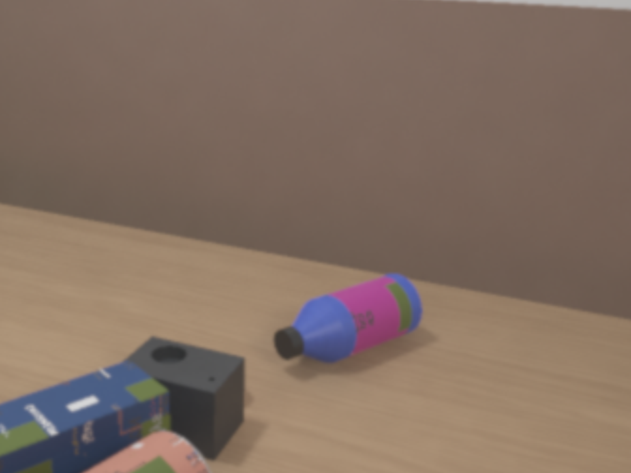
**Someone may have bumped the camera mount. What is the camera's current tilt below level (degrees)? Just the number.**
20

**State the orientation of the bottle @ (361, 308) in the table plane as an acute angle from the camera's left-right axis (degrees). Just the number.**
42

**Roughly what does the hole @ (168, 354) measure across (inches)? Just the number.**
1.2

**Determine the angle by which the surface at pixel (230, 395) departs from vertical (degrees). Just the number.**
0

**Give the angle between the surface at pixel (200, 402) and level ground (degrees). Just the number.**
90

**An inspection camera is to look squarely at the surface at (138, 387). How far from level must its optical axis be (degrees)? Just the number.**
90

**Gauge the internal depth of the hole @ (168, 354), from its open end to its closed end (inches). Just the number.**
0.5

